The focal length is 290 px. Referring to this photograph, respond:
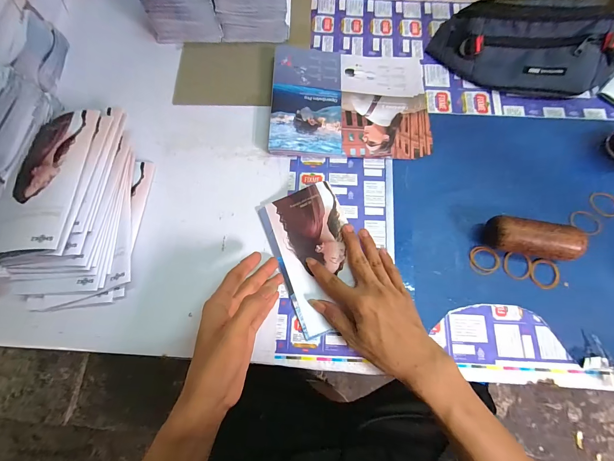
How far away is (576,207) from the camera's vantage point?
390mm

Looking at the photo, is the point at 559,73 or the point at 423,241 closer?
the point at 423,241

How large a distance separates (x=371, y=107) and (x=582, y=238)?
0.309 m

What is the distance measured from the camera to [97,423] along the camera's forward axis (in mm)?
1025

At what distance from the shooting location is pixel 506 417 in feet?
3.207

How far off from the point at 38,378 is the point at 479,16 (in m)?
1.661

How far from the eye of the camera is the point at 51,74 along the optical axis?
44.0 cm

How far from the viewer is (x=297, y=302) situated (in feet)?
1.151

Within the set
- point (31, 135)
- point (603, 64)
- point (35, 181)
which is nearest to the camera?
point (35, 181)

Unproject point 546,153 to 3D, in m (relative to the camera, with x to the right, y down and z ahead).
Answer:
(0.340, -0.109, 0.408)

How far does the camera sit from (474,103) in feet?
1.434

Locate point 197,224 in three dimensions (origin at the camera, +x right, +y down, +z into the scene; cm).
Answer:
(-14.5, -0.8, 38.1)

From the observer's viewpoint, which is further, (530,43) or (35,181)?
(530,43)

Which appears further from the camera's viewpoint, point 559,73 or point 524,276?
point 559,73

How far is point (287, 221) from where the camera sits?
1.235ft

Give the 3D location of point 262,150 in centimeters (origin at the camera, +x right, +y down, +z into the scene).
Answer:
(-6.4, -11.5, 41.5)

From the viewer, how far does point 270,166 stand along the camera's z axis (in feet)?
1.332

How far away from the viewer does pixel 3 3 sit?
1.244 feet

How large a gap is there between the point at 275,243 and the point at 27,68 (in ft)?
1.408

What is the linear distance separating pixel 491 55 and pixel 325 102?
0.259 m

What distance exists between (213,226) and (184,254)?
51 mm

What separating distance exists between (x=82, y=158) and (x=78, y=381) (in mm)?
1150

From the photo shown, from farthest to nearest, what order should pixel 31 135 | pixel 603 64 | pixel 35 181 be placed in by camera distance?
1. pixel 603 64
2. pixel 31 135
3. pixel 35 181
